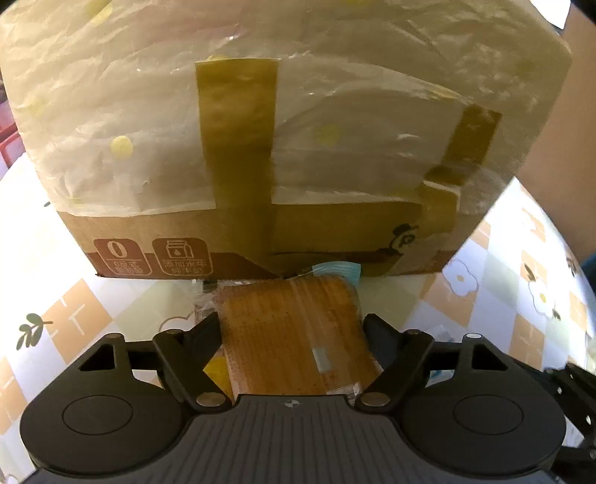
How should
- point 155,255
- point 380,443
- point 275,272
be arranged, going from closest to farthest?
point 380,443
point 155,255
point 275,272

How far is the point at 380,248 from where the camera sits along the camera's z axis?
180 millimetres

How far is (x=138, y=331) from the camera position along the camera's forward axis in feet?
0.546

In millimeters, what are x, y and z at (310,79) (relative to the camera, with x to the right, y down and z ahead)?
(6, -61, 85)

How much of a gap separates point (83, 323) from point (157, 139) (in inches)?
6.16

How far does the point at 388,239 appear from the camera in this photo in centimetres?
17.2

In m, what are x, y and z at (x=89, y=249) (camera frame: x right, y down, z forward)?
(-0.139, -0.002, 0.151)

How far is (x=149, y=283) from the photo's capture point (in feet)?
0.618

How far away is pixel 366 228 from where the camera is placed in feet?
0.522

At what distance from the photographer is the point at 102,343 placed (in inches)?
3.06

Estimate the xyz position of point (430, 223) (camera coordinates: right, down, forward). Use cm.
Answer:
(8.6, -1.9, 16.2)

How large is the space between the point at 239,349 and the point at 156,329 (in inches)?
3.14

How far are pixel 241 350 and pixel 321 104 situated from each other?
115mm

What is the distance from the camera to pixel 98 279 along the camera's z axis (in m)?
0.182

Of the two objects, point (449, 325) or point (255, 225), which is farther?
point (449, 325)

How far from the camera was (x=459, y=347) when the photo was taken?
83 millimetres

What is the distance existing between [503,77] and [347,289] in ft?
0.457

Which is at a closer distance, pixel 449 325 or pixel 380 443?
pixel 380 443

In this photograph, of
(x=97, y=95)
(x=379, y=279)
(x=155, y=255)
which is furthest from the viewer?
(x=379, y=279)

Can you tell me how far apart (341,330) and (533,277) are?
11.30 inches

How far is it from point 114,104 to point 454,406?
0.145 metres

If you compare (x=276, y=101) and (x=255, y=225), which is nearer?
(x=276, y=101)

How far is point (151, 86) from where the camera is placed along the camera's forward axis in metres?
0.077
